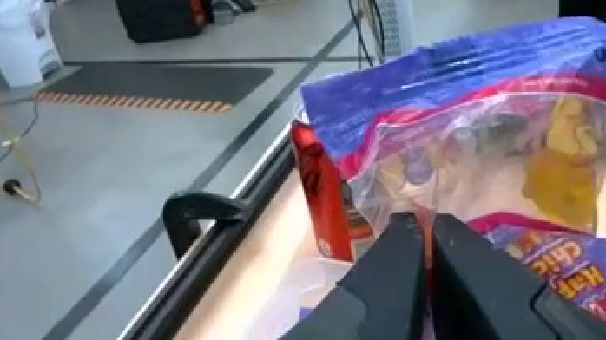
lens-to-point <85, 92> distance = 3.48 m.
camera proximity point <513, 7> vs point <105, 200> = Point <105, 200>.
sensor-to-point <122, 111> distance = 3.11 m.
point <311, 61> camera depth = 3.16 m.
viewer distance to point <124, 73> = 3.62 m.
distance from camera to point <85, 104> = 3.31 m.
